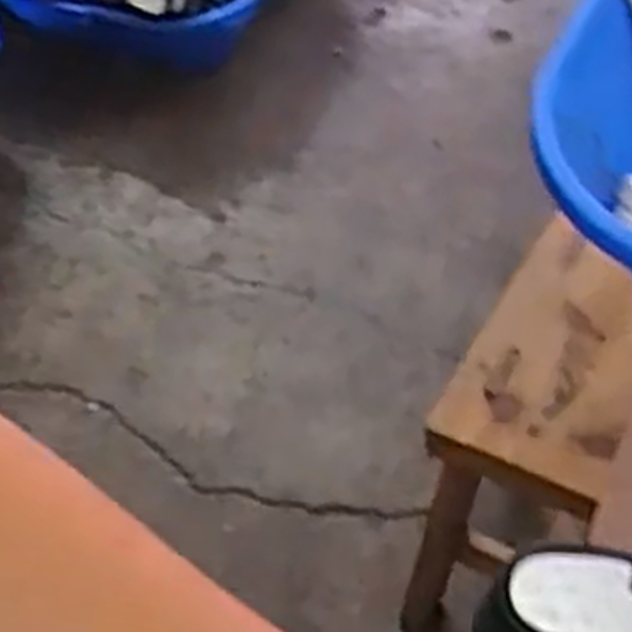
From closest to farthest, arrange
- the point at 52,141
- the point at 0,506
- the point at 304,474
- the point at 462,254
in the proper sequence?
1. the point at 0,506
2. the point at 304,474
3. the point at 462,254
4. the point at 52,141

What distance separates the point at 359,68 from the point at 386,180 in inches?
10.60

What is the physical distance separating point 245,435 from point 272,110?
0.579 meters

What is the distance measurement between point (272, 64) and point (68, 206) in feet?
1.367

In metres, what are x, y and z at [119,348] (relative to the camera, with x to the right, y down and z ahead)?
(-0.255, 0.043, 1.693)

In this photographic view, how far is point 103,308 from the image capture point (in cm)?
174.6

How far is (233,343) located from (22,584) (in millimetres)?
1335

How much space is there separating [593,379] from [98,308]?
873mm

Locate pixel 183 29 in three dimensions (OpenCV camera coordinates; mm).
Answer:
(-189, -414, 1858)

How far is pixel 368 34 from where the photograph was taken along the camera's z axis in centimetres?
215.3

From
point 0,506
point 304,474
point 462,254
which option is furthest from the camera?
point 462,254

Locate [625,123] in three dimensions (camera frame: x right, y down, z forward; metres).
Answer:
(0.191, -0.119, 0.766)

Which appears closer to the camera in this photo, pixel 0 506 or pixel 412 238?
pixel 0 506

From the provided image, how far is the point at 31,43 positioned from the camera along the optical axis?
2001 millimetres

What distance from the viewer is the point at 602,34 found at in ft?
2.425

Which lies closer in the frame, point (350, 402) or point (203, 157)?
point (350, 402)

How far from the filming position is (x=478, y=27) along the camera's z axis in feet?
6.918

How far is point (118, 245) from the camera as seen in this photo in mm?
1828

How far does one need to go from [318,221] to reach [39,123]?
51.9 centimetres

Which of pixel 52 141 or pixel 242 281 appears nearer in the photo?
pixel 242 281

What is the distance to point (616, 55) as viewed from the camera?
74.6 centimetres

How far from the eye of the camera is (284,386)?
5.393ft

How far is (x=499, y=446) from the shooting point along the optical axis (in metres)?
1.035
